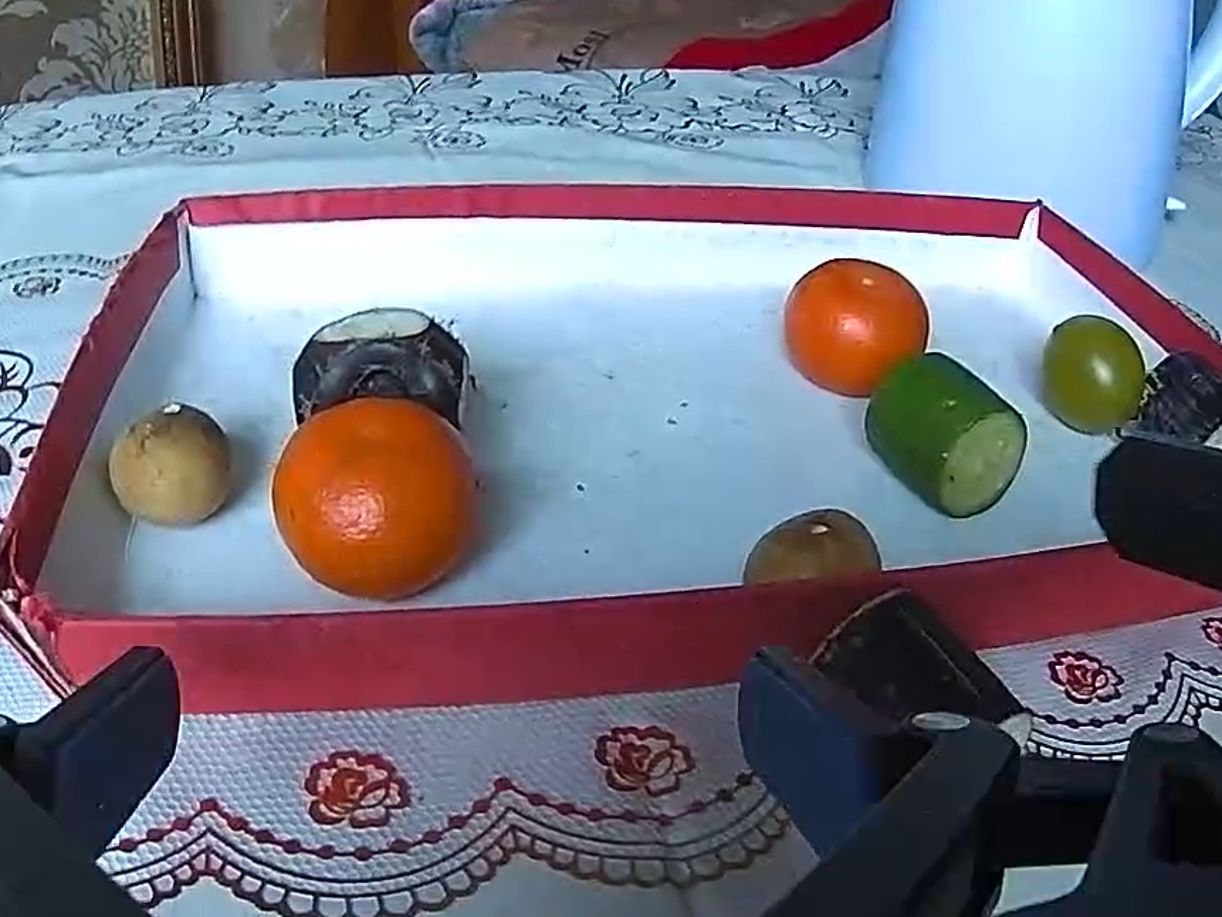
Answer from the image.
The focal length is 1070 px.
Suppose a straight sweep across the picture passes the big orange at 372,484 and then the small tan fruit at 168,466. Does it end on the left or right side?
left

For a vector drawn from the big orange at 372,484 to the small tan fruit at 168,466 in image coordinates, does its horizontal component point left or right?
left

